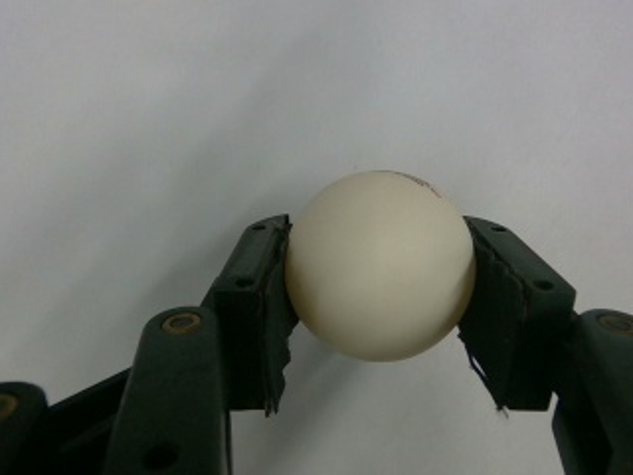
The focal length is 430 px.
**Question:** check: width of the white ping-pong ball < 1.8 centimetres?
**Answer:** Nope.

